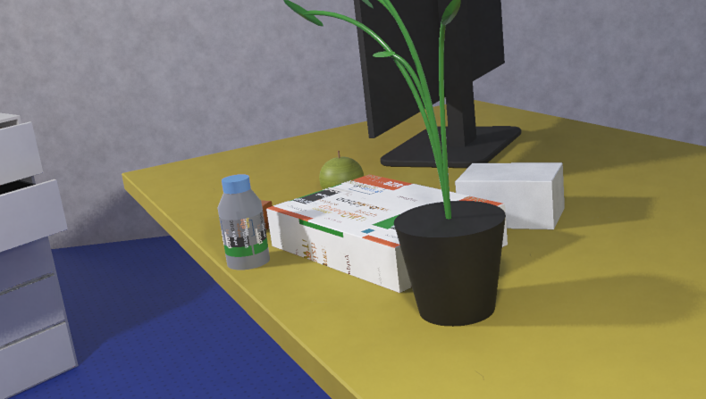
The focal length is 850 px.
As for the monitor at (424,31) and point (239,362), the farther away is point (239,362).
The depth of point (481,261) is 71.6 cm.
The bottle at (242,224) lies at roughly 91.6 cm from the camera.
Point (394,257) is at a depth of 81.2 cm.
Taking the box at (518,191) as the reference, point (494,113) is farther away by 60.7 cm.
